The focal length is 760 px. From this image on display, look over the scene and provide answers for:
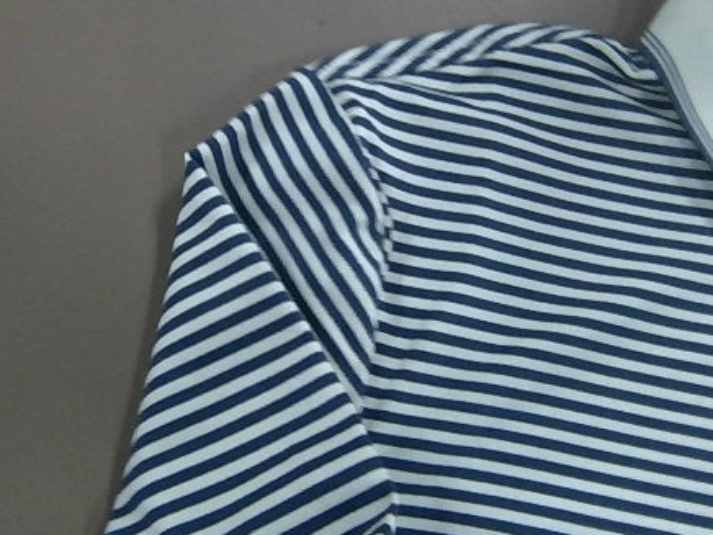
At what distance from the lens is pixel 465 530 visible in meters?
0.218

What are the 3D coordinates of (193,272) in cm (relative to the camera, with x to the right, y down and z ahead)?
(-4.6, 0.1, 21.2)

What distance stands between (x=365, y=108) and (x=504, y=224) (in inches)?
2.22

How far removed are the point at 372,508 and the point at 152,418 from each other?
6.3 cm

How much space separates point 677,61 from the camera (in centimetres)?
25.1

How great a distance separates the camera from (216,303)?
21.0cm

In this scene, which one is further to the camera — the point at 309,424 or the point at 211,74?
the point at 211,74

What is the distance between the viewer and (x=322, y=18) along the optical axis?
242 millimetres

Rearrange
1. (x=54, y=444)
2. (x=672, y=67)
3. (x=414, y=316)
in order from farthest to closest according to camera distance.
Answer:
(x=672, y=67)
(x=414, y=316)
(x=54, y=444)

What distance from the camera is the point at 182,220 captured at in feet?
0.706

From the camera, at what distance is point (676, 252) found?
25.0cm

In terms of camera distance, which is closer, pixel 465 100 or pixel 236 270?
pixel 236 270

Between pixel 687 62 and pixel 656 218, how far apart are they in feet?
0.168

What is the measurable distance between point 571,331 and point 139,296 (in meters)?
0.129

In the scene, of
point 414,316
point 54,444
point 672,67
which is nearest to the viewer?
point 54,444

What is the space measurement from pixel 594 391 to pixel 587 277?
3.5 centimetres

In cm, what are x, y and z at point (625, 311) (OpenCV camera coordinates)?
(8.2, 1.3, 24.0)

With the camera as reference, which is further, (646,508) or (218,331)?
(646,508)

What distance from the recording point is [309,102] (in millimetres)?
221

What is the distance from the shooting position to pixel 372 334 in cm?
22.0

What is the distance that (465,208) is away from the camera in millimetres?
235

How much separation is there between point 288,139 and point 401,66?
4.8cm

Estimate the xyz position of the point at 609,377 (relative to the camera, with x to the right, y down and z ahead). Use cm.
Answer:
(7.6, 3.3, 23.7)
